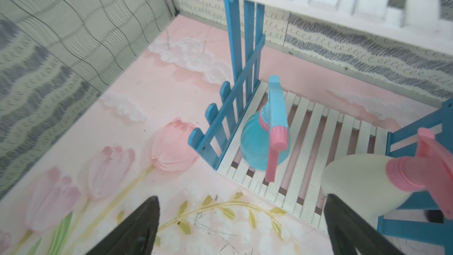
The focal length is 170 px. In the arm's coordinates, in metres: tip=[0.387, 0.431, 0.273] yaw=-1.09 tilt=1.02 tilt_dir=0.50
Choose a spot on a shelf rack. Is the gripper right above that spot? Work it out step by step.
Shelf rack: at (445, 234)
Spot straight below the gripper: (246, 217)
Error right in the image ~ 0.211 m
Error up in the image ~ -0.017 m
Image right, in the arm's axes = (cos(yaw), sin(yaw)) = (cos(-1.09), sin(-1.09)) = (0.462, -0.887)
Image up, in the arm's axes = (-sin(yaw), cos(yaw)) = (0.887, 0.462)
Move = error right * image right + error up * image up = 0.211 * (0.462, -0.887) + (-0.017) * (0.887, 0.462) = (0.082, -0.195) m
New position = tip + move = (0.387, 0.431) + (0.082, -0.195) = (0.469, 0.236) m
Length of the move = sqrt(0.082**2 + (-0.195)**2) = 0.212 m
Lined up (within 0.02 m)? 0.212 >= 0.02, so no
